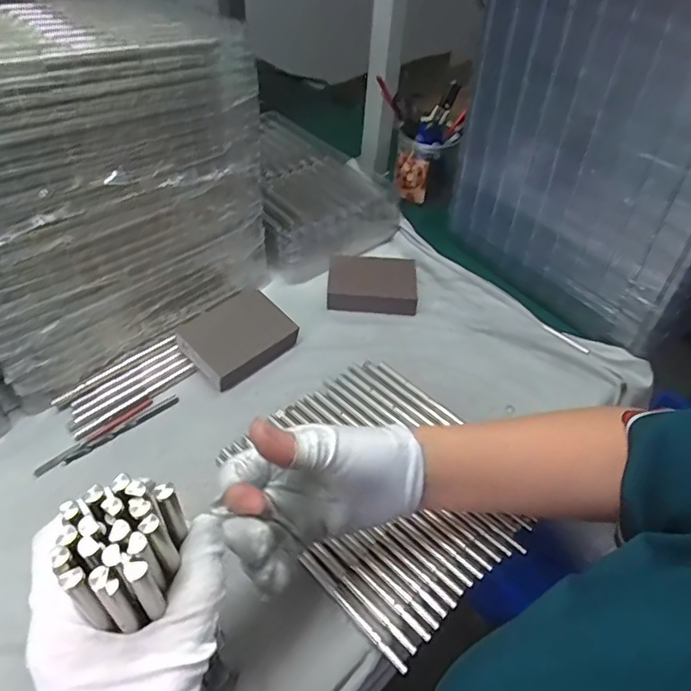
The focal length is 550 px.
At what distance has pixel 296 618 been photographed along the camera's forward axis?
0.384 m

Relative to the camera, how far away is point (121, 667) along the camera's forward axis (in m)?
0.210

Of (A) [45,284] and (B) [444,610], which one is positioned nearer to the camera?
(B) [444,610]

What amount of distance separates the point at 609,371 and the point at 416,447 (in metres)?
0.303

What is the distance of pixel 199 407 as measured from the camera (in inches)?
19.61

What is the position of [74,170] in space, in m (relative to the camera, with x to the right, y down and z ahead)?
(-0.199, -0.129, 0.406)

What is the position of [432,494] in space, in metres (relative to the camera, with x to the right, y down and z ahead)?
(0.057, 0.098, 0.363)

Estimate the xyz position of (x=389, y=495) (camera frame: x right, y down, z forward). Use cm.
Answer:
(2.6, 9.0, 33.2)

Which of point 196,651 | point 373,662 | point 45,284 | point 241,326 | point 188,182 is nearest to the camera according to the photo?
point 196,651

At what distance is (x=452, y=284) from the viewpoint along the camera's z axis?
2.002ft

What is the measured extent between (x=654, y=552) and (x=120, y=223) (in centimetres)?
43.1

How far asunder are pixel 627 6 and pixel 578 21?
8.9 centimetres

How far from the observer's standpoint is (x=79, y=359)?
495 mm

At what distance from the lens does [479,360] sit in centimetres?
55.1

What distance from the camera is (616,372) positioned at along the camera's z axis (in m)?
0.546

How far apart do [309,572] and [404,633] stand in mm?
77

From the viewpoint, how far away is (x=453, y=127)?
2.324 feet

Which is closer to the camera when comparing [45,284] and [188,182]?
[45,284]

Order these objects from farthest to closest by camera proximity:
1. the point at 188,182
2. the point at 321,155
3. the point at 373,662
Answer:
the point at 321,155, the point at 188,182, the point at 373,662

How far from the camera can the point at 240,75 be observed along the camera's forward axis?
1.530 feet

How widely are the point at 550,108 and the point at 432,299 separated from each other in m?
0.217

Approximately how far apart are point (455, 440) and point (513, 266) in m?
0.323

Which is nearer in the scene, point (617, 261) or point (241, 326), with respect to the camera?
point (617, 261)
